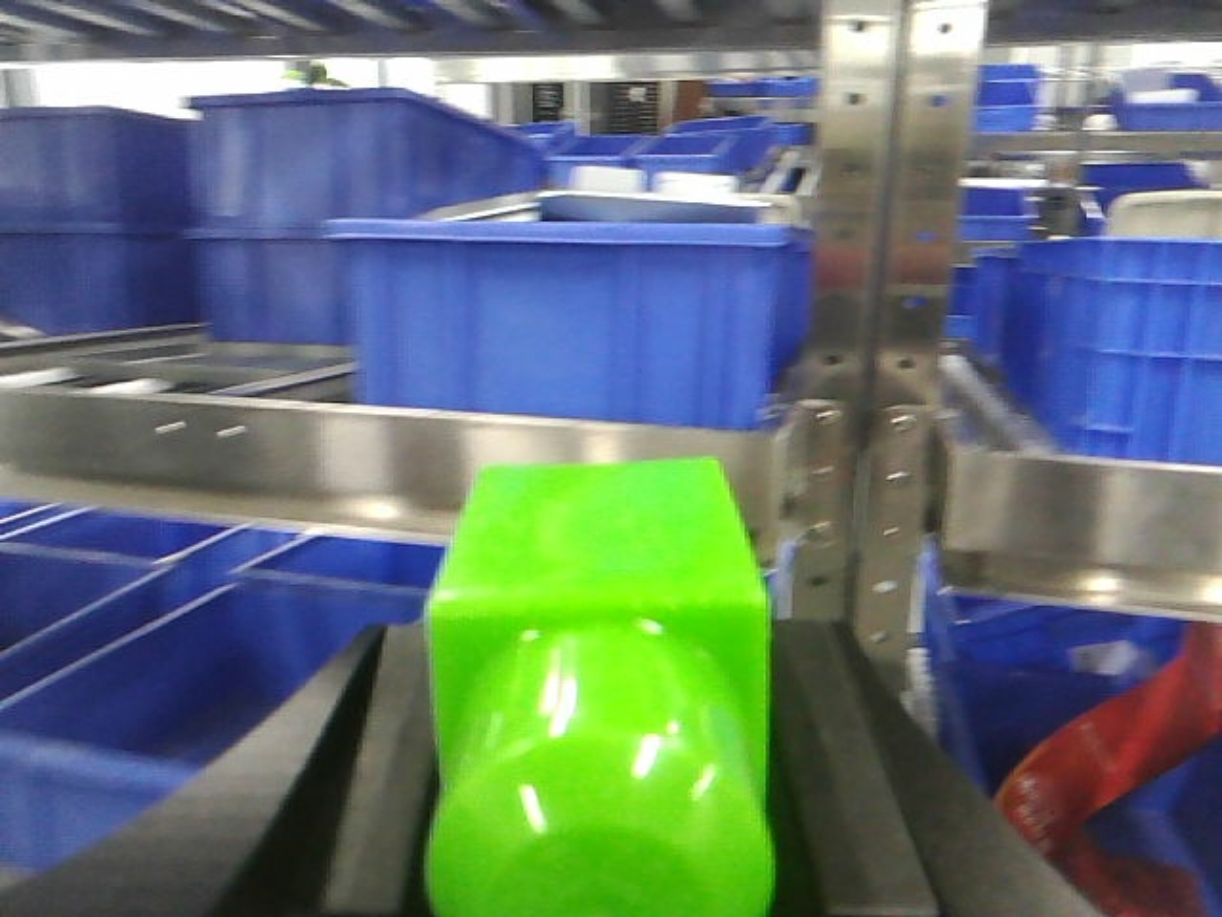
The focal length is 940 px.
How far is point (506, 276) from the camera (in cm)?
73.7
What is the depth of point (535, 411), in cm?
75.7
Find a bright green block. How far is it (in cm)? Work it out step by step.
Position in the image: (602, 652)
Edges: (432, 687), (770, 687)
Size in the image = 770 - 432 = 338 px
Real size ≈ 3.2 cm
Distance = focal length * real size / size in the image = 940 * 3.2 / 338 = 8.9 cm
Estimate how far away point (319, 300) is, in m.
1.107
